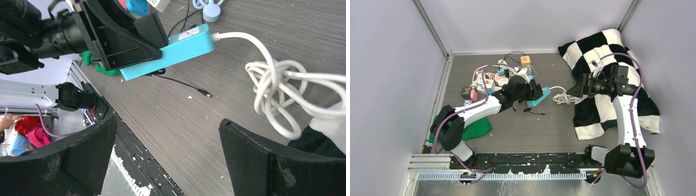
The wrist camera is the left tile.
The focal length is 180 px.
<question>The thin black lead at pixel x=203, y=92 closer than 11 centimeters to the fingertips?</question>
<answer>no</answer>
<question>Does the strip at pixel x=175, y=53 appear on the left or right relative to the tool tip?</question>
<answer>right</answer>
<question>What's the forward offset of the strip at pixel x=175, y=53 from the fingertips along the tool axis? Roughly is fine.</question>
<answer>0.14 meters along the approach axis.</answer>
